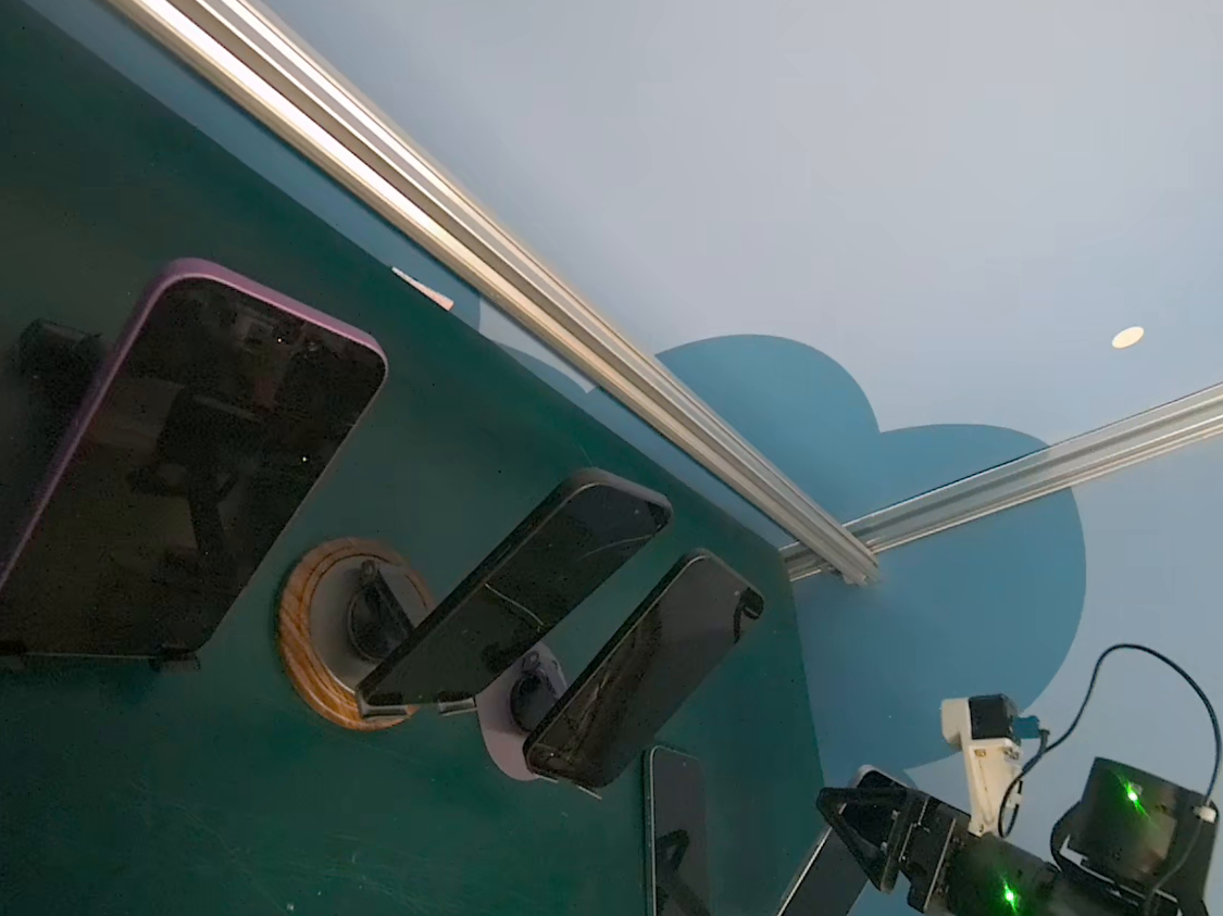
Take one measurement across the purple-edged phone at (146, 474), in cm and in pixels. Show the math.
Actual size ≈ 7.1 cm
Endpoints: (69, 426), (267, 550)
Apparent size = √((267 − 69)² + (550 − 426)²) = 234 px
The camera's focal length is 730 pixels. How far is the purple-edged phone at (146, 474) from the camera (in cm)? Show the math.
Depth = focal length × actual size ÷ apparent size = 730 × 7.1 ÷ 234 = 22.1 cm
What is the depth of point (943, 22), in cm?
38.7
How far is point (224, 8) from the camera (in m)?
0.312
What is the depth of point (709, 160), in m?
0.445
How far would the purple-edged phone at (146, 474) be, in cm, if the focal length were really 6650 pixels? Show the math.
Depth = focal length × actual size ÷ apparent size = 6650 × 7.1 ÷ 234 = 201.8 cm
